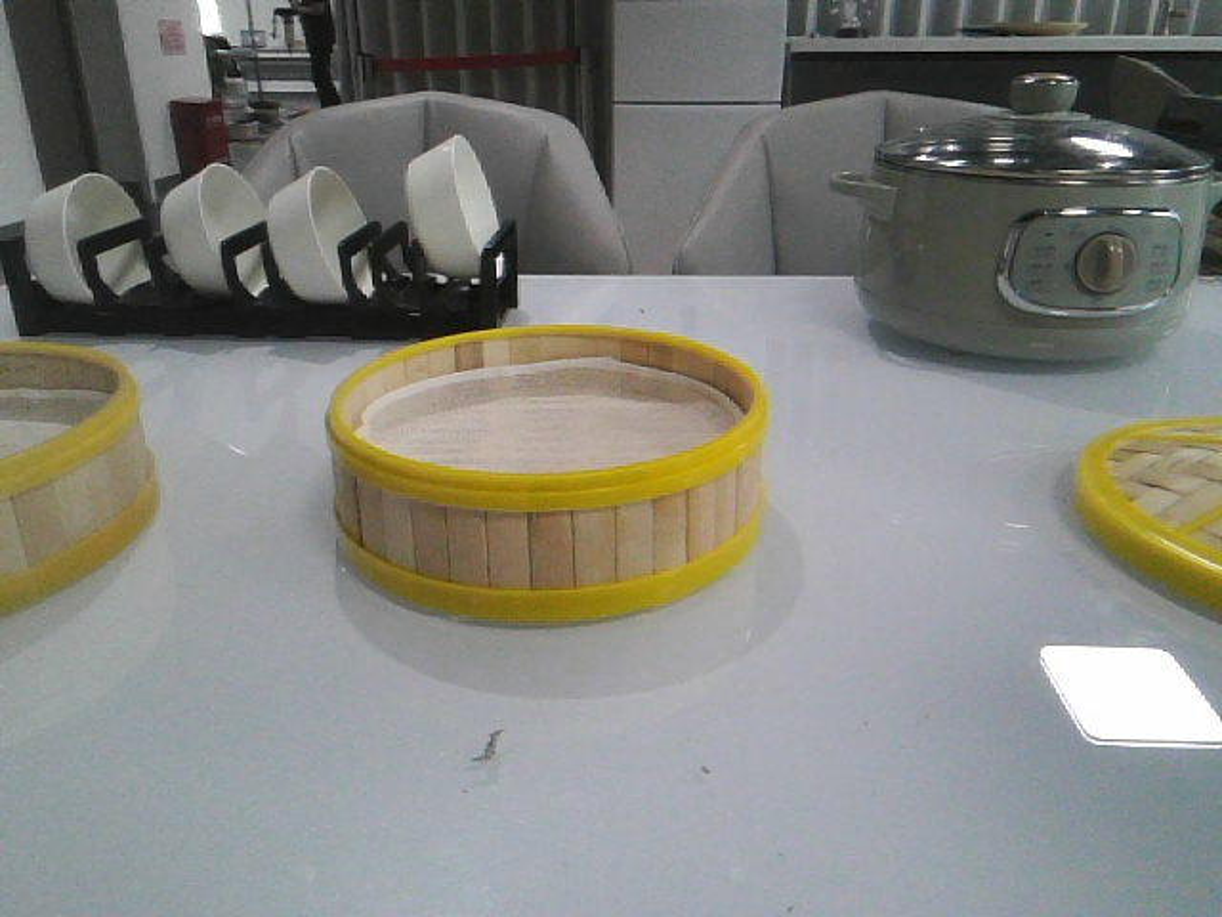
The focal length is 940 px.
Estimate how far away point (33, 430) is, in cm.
52.8
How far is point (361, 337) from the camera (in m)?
0.759
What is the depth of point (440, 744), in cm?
34.1
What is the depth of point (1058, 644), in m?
0.391
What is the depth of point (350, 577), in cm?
44.2
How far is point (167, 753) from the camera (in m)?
0.336
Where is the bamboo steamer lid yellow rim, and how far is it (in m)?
(1104, 512), 0.455 m
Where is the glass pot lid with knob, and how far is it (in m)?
(1045, 132), 0.701 m
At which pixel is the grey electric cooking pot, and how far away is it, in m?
(1039, 232), 0.631 m
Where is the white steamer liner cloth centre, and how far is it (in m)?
(514, 417), 0.543 m
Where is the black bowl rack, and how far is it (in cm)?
(121, 277), 85.2 cm
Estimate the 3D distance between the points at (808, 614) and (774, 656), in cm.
3.8
